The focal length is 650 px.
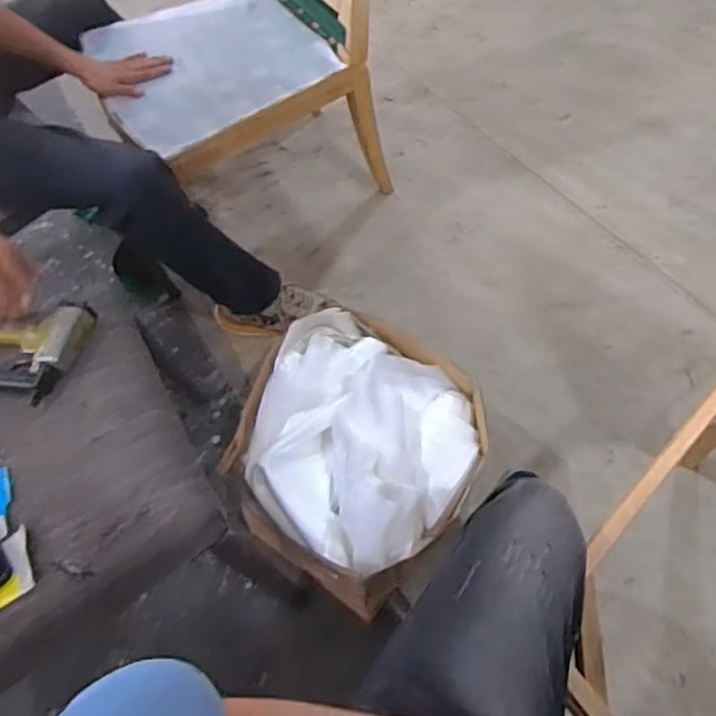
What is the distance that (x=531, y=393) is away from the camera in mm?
1307

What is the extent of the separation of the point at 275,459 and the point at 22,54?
36.05 inches

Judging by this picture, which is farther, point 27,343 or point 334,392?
point 334,392

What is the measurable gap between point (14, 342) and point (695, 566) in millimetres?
1094

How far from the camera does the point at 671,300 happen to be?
1296 mm

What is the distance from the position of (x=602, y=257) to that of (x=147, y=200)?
0.94 m

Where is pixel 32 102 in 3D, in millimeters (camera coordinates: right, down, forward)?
(-955, -764, 1919)

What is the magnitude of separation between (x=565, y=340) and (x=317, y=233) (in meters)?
0.64

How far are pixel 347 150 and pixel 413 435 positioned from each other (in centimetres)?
97.1

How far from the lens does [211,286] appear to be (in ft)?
4.25

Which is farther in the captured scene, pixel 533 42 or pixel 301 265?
pixel 533 42

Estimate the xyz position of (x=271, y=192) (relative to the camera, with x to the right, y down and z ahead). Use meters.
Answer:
(-0.221, -0.433, 1.655)

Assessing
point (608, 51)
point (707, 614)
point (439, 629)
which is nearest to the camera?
point (439, 629)

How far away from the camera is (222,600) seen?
119.8cm

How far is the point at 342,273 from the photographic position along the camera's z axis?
151.4 centimetres

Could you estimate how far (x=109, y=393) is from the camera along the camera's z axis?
90.4 centimetres

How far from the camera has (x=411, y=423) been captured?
104.9 centimetres

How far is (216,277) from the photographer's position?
1280 mm

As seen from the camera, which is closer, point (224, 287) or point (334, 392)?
point (334, 392)

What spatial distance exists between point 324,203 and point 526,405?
28.42 inches

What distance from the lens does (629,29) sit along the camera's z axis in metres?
1.74

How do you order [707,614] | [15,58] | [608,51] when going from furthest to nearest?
1. [608,51]
2. [15,58]
3. [707,614]

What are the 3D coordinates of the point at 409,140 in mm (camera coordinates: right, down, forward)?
(140, -596, 1687)
